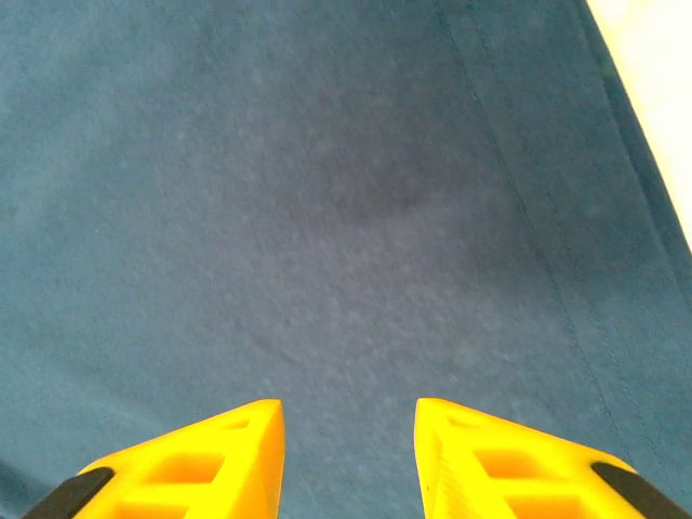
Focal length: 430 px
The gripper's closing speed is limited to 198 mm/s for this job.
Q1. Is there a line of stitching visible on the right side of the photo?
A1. Yes, a stitched seam runs along the right side.

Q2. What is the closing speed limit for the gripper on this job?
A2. The closing speed limit is 198 mm/s.

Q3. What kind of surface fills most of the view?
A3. Dark blue-grey fabric

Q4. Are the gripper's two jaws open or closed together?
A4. The jaws are open, with a gap between them.

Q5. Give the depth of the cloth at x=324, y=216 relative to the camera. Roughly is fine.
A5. 13 cm

